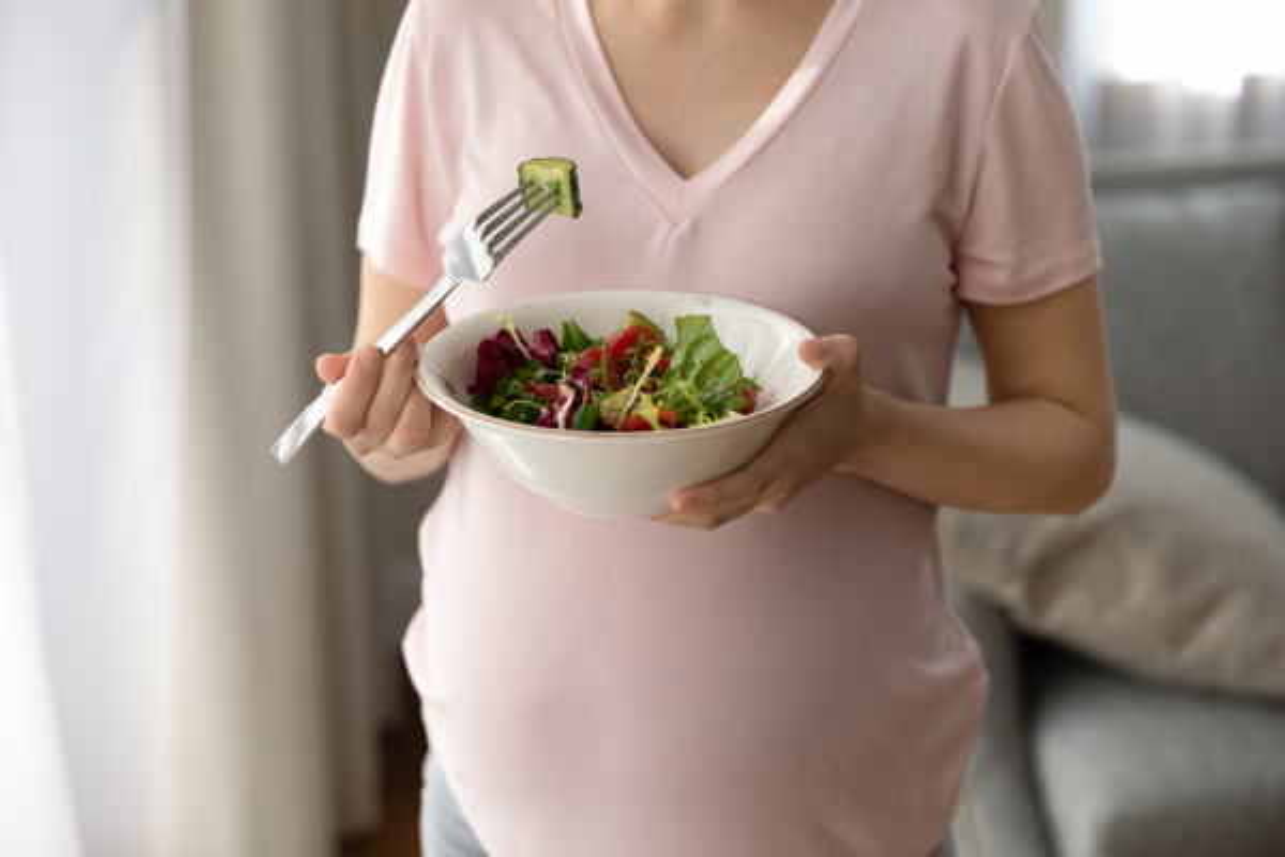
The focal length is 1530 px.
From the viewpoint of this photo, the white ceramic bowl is 0.728 metres away.
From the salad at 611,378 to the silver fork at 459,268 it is 0.099 metres.
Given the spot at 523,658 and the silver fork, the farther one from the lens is the spot at 523,658.
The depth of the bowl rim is 0.718 metres.
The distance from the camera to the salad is 0.820 metres.
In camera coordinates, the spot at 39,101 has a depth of 1.030 metres.
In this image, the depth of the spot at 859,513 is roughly 0.945 metres.
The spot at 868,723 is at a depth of 0.935 metres.
